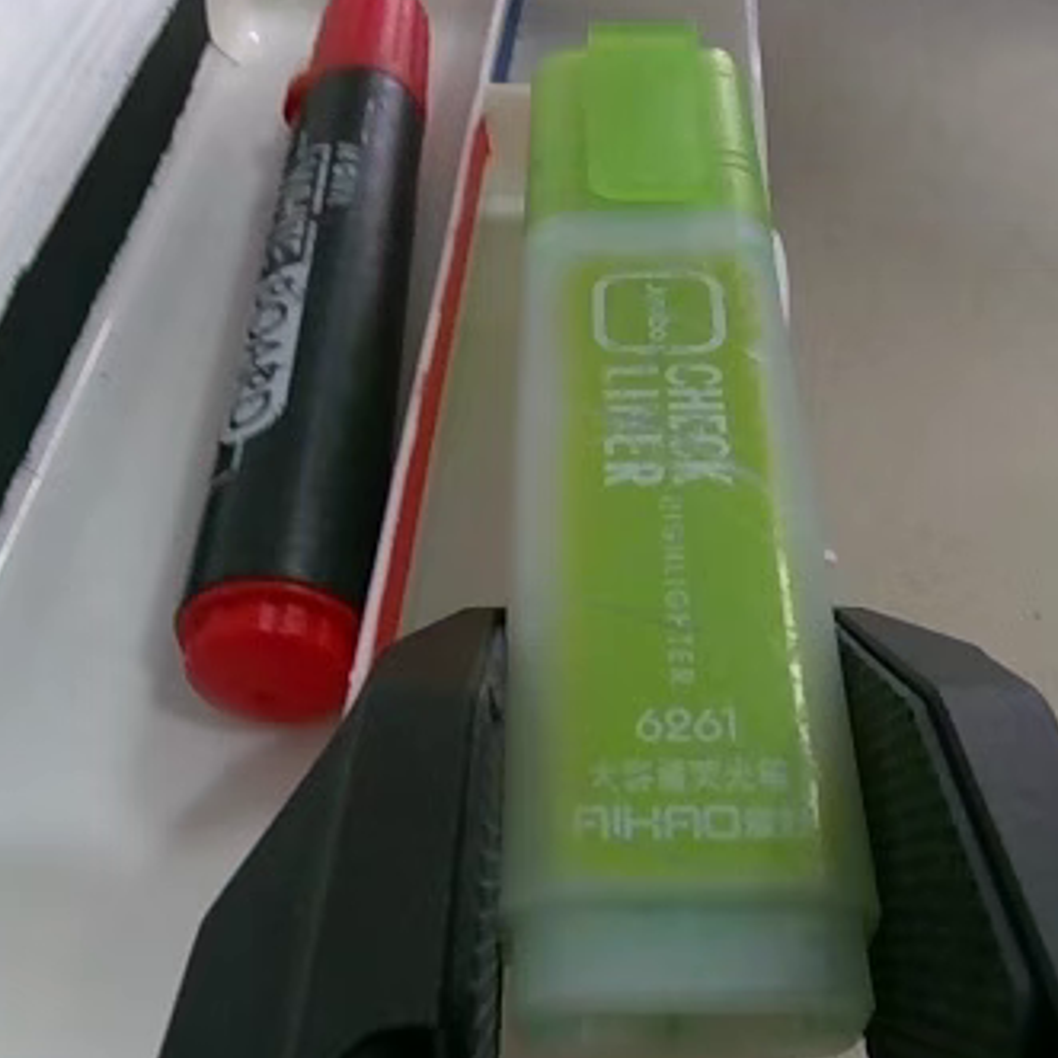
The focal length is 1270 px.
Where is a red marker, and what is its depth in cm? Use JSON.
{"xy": [302, 397], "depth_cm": 13.5}
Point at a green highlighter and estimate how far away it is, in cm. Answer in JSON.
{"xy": [672, 525], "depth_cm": 9.4}
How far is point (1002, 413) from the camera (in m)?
0.16
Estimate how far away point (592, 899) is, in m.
0.08
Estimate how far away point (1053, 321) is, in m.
0.17
